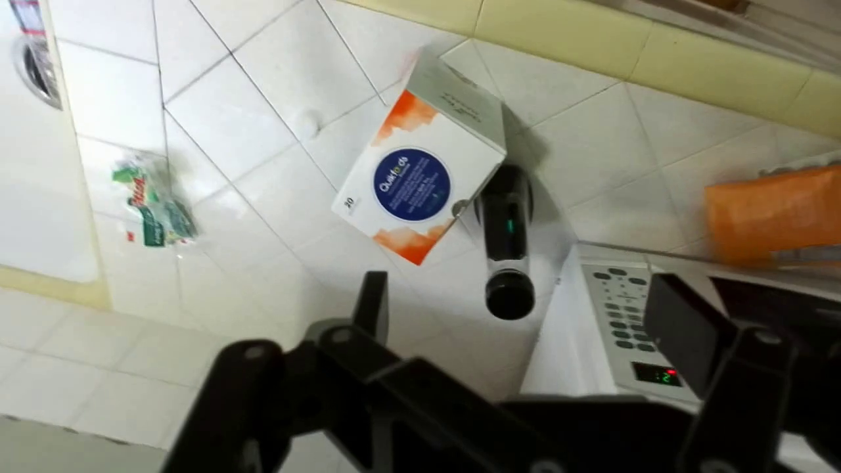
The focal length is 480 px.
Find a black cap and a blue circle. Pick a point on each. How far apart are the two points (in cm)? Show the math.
Black cap: at (509, 290), depth ≈ 38.4 cm
Blue circle: at (410, 175), depth ≈ 39.6 cm
Difference across the image ≈ 12.3 cm
Depth difference = 39.6 - 38.4 = 1.2 cm
Straight-line distance = √(difference across the image² + depth difference²) = √(12.3² + 1.2²) = 12.4 cm
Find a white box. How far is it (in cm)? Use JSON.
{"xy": [433, 155], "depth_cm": 38.5}
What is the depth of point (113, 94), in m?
0.53
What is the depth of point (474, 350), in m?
0.69
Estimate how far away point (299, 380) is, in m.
0.11
